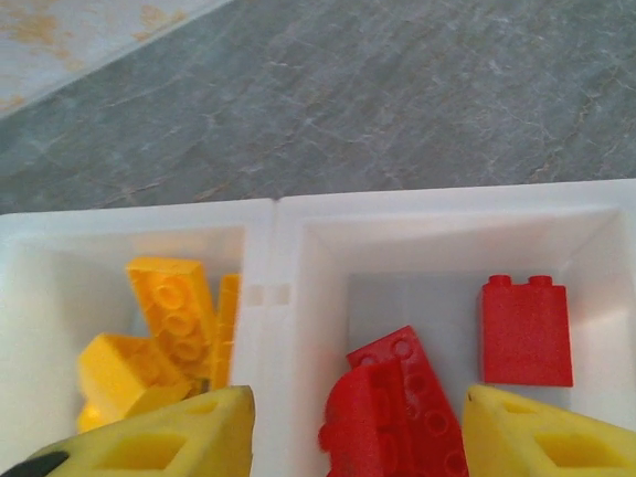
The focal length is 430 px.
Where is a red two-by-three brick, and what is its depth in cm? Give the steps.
Position in the image: (364, 435)
Edges: (322, 446), (407, 434)
Size in the image = sqrt((407 - 322)^2 + (446 - 434)^2) = 86 px
Actual size: about 3.0 cm
Distance = focal length * actual size / size in the image = 430 * 3.0 / 86 = 15.0 cm
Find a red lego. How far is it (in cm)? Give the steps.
Position in the image: (526, 350)
Edges: (526, 284), (526, 384)
Size in the image = 384 - 284 = 100 px
Actual size: about 3.8 cm
Distance = focal length * actual size / size in the image = 430 * 3.8 / 100 = 16.3 cm
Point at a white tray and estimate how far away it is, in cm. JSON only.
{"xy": [342, 269], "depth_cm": 20.3}
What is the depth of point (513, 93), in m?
0.234
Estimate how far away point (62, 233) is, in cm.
16.7
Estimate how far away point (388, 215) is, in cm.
14.4
